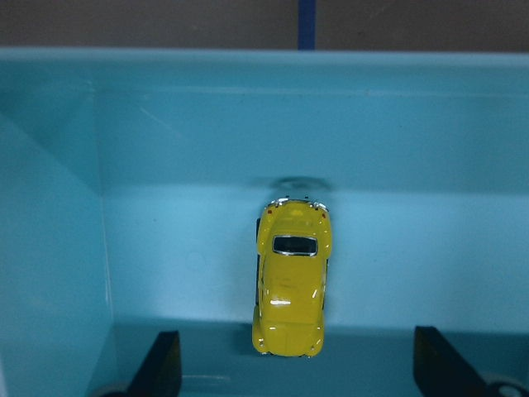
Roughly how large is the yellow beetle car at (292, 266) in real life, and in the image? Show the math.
Actual span ≈ 9.8 cm
Edges: (288, 356), (296, 200)
Span in the image = √((296 - 288)² + (356 - 200)²) = 156 px
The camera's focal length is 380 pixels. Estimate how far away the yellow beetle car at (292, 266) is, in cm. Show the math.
Distance = focal length · actual span / span in the image = 380 · 9.8 / 156 = 23.9 cm
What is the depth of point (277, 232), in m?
0.219
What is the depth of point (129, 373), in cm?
28.6
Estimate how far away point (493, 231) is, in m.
0.239
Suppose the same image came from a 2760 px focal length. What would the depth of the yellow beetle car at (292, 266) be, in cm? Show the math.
Distance = focal length · actual span / span in the image = 2760 · 9.8 / 156 = 173.4 cm
